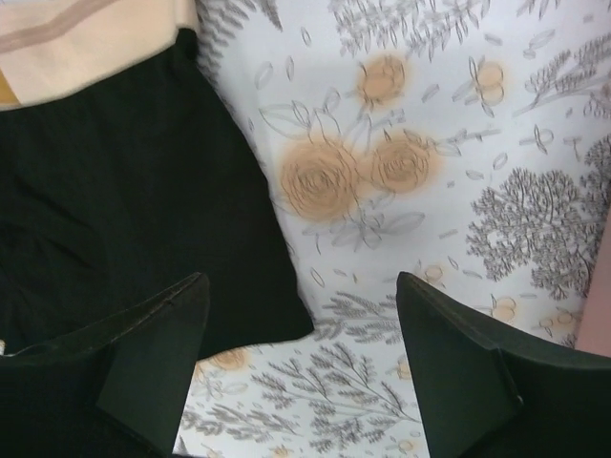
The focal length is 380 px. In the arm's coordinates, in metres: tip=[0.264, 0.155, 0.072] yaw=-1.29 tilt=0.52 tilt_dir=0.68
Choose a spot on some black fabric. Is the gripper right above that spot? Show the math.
Black fabric: pixel (135, 185)
Going straight down, the gripper lands at: (327, 227)
Offset right in the image ≈ -0.109 m
Offset up in the image ≈ 0.020 m
Image right, in the arm's axes = (cos(yaw), sin(yaw)) = (cos(-1.29), sin(-1.29)) = (0.277, -0.961)
Image up, in the arm's axes = (-sin(yaw), cos(yaw)) = (0.961, 0.277)
Move = offset right × image right + offset up × image up = -0.109 × (0.277, -0.961) + 0.020 × (0.961, 0.277) = (-0.011, 0.110) m
New position = tip + move = (0.264, 0.155) + (-0.011, 0.110) = (0.253, 0.265) m
Distance to move = √((-0.011)² + 0.110²) = 0.111 m
Lined up (within 0.02 m)? 0.111 ≥ 0.02, so no
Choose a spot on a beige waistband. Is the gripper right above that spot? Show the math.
Beige waistband: pixel (60, 45)
Going straight down, the gripper lands at: (327, 227)
Offset right in the image ≈ -0.134 m
Offset up in the image ≈ 0.091 m
Image right, in the arm's axes = (cos(yaw), sin(yaw)) = (cos(-1.29), sin(-1.29)) = (0.277, -0.961)
Image up, in the arm's axes = (-sin(yaw), cos(yaw)) = (0.961, 0.277)
Move = offset right × image right + offset up × image up = -0.134 × (0.277, -0.961) + 0.091 × (0.961, 0.277) = (0.050, 0.154) m
New position = tip + move = (0.264, 0.155) + (0.050, 0.154) = (0.314, 0.309) m
Distance to move = √(0.050² + 0.154²) = 0.162 m
Lined up (within 0.02 m)? 0.162 ≥ 0.02, so no
